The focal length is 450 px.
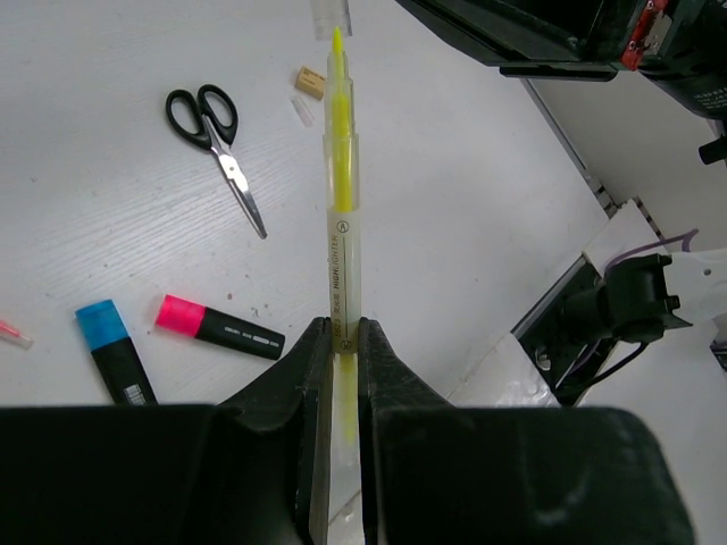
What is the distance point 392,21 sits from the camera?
22.98 inches

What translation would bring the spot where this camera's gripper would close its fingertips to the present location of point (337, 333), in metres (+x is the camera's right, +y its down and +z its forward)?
(-0.003, 0.000, -0.013)

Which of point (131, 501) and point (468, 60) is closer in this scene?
point (131, 501)

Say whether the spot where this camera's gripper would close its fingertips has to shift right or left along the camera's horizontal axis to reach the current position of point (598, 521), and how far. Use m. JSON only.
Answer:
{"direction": "right", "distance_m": 0.021}

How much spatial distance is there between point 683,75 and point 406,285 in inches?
12.99

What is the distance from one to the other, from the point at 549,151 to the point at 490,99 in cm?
12.3

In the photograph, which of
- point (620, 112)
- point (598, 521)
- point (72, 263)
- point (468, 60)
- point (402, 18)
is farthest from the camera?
point (620, 112)

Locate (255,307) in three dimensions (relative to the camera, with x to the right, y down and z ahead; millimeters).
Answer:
(-99, 25, 395)

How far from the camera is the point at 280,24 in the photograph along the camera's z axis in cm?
49.4

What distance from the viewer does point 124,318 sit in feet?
1.13

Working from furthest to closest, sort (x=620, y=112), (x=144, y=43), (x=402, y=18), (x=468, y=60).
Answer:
(x=620, y=112)
(x=468, y=60)
(x=402, y=18)
(x=144, y=43)

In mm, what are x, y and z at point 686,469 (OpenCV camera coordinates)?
(445, 265, 612)

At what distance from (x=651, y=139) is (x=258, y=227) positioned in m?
0.62

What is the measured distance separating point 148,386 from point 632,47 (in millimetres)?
347

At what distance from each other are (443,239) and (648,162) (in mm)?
416

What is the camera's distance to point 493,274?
543 millimetres

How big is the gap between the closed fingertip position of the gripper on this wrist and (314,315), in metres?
0.27

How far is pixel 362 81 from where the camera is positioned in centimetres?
53.0

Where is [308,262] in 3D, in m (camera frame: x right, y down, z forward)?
(-0.057, -0.015, 0.431)

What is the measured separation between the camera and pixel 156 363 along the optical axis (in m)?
0.35

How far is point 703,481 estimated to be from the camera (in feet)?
2.04

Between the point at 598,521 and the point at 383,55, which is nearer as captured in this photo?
the point at 598,521

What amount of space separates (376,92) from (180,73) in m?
0.22

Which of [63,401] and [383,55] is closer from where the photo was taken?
[63,401]

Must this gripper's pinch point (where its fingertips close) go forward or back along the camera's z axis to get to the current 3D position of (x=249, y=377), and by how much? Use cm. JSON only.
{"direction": "forward", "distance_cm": 22.7}

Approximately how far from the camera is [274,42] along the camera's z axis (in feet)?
1.59

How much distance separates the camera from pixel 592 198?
0.69 metres
